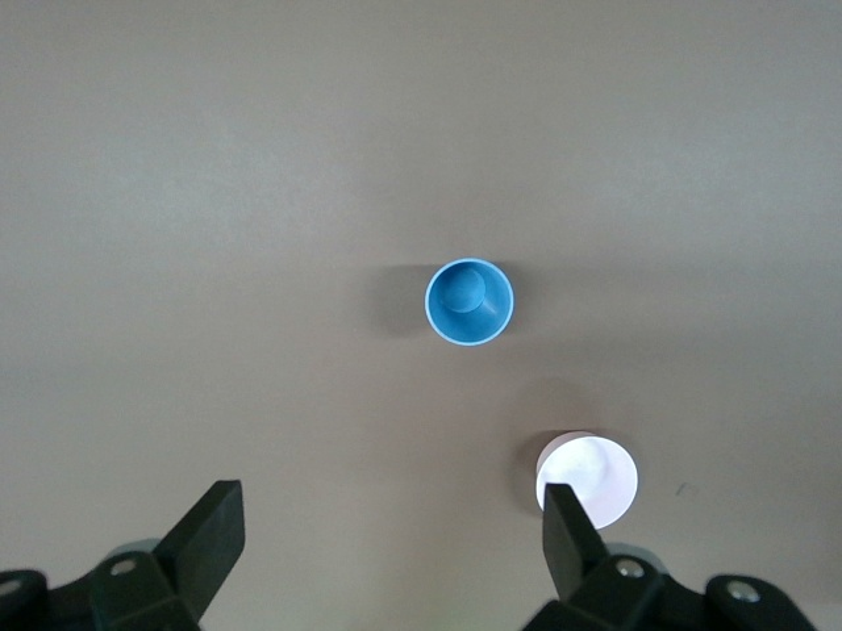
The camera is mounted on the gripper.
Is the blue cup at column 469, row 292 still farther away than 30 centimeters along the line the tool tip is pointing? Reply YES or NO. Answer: YES.
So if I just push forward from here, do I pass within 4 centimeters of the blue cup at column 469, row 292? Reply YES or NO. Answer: NO.
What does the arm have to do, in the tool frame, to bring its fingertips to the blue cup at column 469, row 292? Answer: 5.9 centimeters to the right / 5.8 centimeters up / 41.8 centimeters forward.
